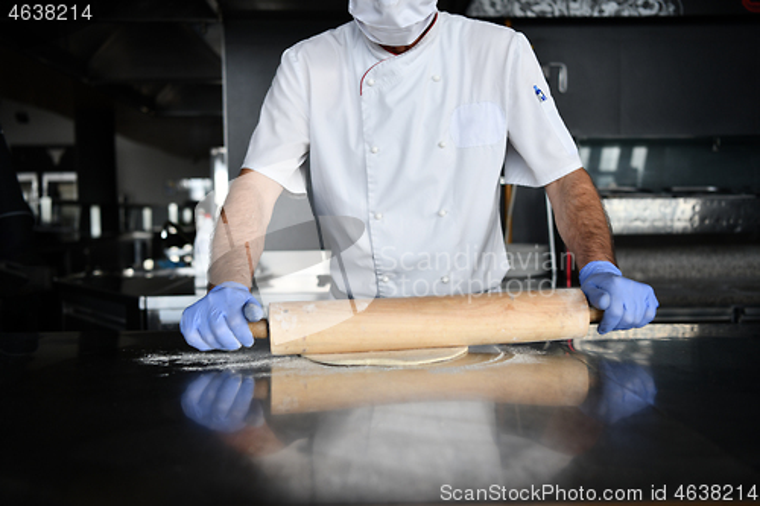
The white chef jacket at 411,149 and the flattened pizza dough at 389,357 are 0.47 metres apart.
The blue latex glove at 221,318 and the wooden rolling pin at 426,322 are 0.30 metres apart.
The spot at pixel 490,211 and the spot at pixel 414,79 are 0.30 metres apart.
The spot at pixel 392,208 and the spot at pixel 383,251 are 0.08 metres apart.
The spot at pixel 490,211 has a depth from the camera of 1.41 metres.
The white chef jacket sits 1.38 metres from the camera.
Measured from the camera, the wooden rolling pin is 1.04 metres away.
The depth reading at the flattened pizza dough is 1.09 metres.
